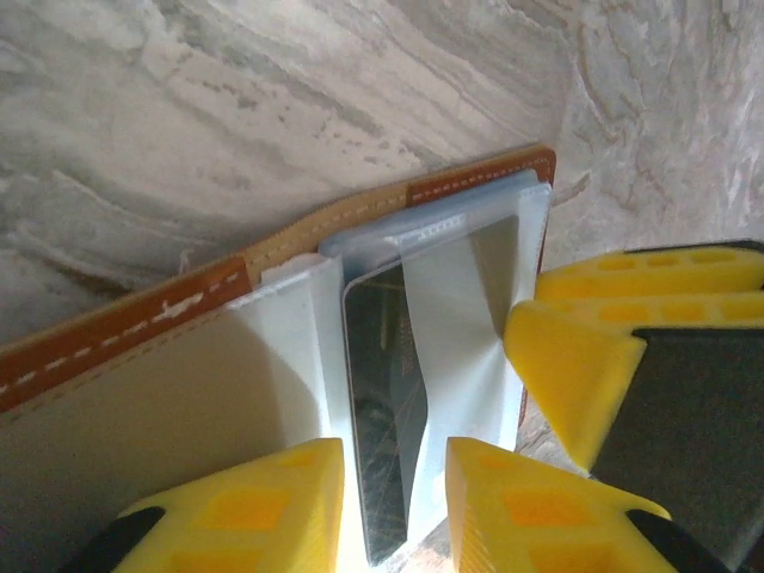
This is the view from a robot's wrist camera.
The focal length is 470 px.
(1) What two moves in the plane normal to the approach direction would put the TCP in line with the glossy dark card located at [382, 394]? Reply in plain English.
Solution: The offset is 0.1 in to the left and 0.3 in up.
(2) Along the approach axis, how far is the glossy dark card located at [382, 394] ahead of the jaws? Reply in plain English.
Solution: 0.4 in along the approach axis.
